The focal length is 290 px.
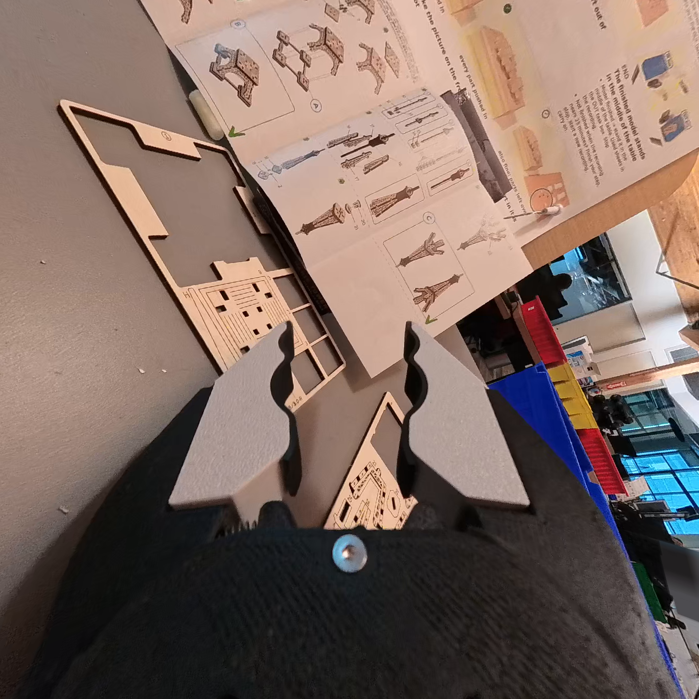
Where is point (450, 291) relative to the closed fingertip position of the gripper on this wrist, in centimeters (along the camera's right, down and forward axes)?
(7.6, -2.9, 6.7)

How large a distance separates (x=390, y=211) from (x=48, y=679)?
23.4cm

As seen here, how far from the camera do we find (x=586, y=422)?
155.6 centimetres

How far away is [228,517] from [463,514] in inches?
1.98

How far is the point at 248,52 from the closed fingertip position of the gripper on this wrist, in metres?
0.196

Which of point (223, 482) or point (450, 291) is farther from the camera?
point (450, 291)

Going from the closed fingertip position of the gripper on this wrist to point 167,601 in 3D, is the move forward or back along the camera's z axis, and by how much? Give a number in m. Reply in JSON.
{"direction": "back", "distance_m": 0.108}

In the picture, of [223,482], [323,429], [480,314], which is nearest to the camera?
[223,482]

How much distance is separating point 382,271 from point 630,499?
20.656 ft

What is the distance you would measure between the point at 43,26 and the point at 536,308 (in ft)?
6.078

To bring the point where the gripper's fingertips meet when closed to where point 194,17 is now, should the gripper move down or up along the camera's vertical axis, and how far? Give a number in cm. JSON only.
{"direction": "up", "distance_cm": 19.8}

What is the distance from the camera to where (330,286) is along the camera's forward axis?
0.648 feet

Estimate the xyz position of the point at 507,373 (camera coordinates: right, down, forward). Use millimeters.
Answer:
(2106, 318, 3913)

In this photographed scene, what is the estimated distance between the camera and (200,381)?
12.7 centimetres

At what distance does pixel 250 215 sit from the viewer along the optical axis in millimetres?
191

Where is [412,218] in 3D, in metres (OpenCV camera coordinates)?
(0.046, -0.097, 0.216)

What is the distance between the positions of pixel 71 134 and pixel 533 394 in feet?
1.469

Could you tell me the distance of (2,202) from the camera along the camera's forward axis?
0.315 feet

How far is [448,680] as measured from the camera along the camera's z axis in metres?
0.038

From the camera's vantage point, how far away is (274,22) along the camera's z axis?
19.8cm

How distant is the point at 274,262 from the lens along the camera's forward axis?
194 millimetres

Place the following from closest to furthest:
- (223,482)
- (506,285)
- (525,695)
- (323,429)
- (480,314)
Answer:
(525,695) → (223,482) → (323,429) → (506,285) → (480,314)

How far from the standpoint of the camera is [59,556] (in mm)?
79

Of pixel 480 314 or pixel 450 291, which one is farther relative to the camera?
pixel 480 314

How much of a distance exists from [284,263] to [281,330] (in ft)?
0.321

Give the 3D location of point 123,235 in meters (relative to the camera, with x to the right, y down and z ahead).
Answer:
(-0.095, -0.048, 0.123)

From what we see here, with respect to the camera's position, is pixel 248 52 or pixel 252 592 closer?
pixel 252 592
